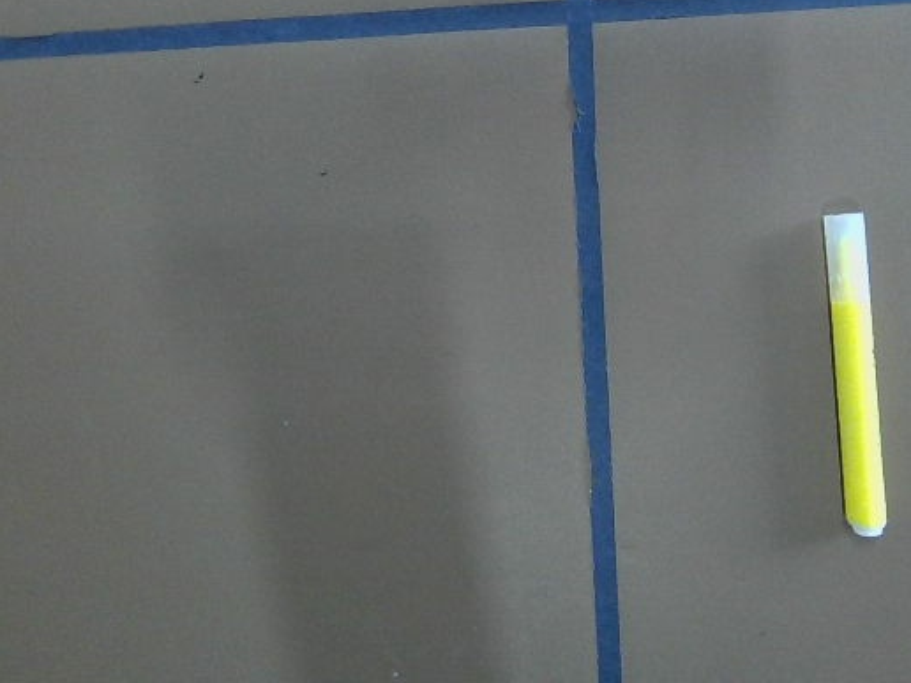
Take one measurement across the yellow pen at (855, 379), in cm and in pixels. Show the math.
True size ≈ 13.3 cm
Opposite edges: (843, 214), (867, 534)
Apparent size = √((867 − 843)² + (534 − 214)²) = 321 px
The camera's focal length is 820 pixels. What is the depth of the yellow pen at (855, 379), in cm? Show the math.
Distance from the camera = focal length × true size / apparent size = 820 × 13.3 / 321 = 34.0 cm
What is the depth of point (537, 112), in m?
0.337
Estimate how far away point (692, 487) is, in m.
0.346
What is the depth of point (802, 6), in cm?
33.1
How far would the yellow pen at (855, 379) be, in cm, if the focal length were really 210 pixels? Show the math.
Distance from the camera = focal length × true size / apparent size = 210 × 13.3 / 321 = 8.7 cm
